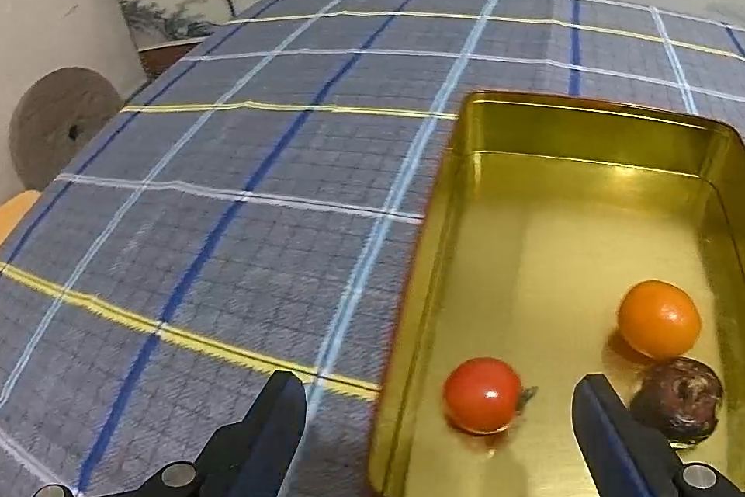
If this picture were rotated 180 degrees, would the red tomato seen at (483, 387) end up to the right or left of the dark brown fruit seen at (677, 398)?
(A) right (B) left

(A) right

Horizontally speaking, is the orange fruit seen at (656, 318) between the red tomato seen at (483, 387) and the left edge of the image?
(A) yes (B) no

(B) no

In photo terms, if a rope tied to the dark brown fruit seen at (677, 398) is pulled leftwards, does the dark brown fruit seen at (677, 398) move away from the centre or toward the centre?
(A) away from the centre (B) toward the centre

(B) toward the centre

